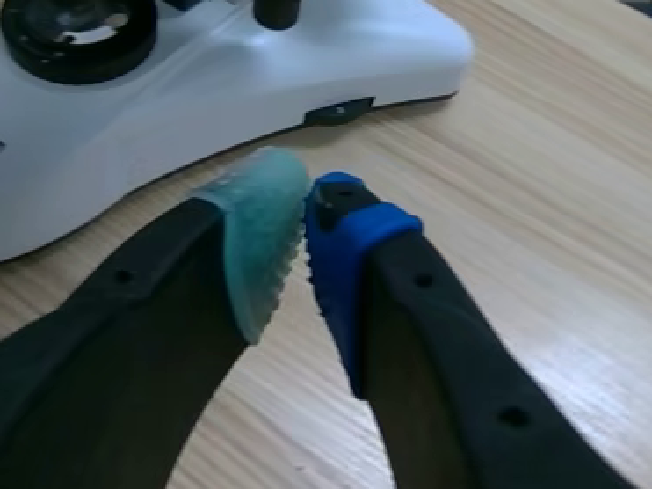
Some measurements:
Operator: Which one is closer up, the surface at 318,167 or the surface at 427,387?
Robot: The surface at 427,387.
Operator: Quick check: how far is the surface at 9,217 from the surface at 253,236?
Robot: 21.6 cm.
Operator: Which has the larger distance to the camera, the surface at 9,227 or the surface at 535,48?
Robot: The surface at 535,48.
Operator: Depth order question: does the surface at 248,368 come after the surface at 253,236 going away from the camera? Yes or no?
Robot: Yes.
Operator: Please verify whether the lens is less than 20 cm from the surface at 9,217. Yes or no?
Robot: No.
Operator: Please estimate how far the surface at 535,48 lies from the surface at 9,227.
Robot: 34.3 cm.
